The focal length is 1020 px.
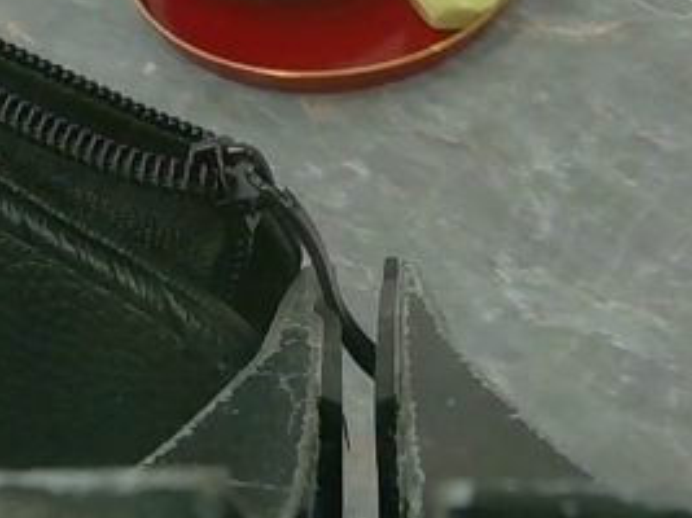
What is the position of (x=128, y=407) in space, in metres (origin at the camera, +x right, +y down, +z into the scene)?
(-0.027, 0.018, 0.129)

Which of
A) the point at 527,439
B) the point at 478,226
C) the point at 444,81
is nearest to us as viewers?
the point at 527,439

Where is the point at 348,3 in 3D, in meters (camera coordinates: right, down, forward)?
(0.002, -0.182, 0.707)

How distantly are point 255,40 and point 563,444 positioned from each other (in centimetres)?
34.5

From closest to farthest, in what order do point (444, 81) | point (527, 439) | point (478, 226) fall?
point (527, 439) → point (478, 226) → point (444, 81)

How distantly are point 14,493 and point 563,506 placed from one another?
0.061 ft

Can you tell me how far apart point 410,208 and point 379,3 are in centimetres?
17.3

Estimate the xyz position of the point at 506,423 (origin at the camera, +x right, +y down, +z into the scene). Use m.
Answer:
(0.014, 0.014, 0.091)

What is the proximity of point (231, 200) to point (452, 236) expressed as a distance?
1.597 feet

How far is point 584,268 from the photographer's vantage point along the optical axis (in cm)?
58.5

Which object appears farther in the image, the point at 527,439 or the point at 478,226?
the point at 478,226

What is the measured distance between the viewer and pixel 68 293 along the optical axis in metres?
0.125

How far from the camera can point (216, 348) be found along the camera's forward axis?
0.123 m

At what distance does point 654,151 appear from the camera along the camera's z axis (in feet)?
2.066

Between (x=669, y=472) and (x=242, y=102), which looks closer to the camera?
(x=669, y=472)

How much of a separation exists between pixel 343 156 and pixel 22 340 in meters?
0.522

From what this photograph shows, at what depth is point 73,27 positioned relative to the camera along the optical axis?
732 mm

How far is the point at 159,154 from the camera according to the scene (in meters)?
0.123

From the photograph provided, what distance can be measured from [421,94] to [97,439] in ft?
1.837

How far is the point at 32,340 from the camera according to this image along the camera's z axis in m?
0.129

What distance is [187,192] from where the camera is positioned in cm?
12.3

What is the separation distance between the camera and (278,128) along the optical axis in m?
0.662
